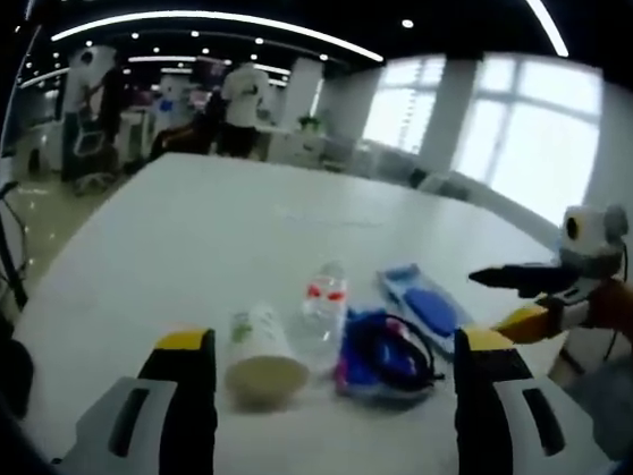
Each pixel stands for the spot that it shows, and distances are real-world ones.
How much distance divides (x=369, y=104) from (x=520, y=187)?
345.7cm

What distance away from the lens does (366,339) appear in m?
0.241

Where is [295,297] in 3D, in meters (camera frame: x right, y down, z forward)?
(-0.030, 0.084, 0.331)

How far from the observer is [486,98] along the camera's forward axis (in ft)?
6.517

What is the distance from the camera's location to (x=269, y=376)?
172mm

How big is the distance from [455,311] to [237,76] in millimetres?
2675

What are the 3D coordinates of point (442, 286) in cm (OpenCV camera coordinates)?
(25.9, 10.3, 44.1)

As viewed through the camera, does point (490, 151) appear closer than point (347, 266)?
No

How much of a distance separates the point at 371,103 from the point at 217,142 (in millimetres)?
3296

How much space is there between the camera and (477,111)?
7.058 feet

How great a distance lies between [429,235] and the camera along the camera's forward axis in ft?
2.314

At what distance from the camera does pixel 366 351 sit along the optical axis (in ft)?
0.728

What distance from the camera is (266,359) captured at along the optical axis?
16.5cm

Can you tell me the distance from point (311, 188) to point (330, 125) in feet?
17.336

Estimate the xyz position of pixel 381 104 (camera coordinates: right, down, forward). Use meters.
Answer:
(1.185, -2.474, 3.889)

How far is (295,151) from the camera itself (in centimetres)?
314.3

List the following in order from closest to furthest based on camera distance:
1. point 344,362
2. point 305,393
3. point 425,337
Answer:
point 305,393
point 344,362
point 425,337

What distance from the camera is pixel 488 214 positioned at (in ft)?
4.996

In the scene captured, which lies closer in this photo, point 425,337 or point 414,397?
point 414,397

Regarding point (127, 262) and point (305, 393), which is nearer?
point (305, 393)

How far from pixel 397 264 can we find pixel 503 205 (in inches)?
91.62

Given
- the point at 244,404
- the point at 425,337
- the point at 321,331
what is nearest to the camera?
the point at 244,404

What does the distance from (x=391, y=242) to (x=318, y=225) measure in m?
0.191
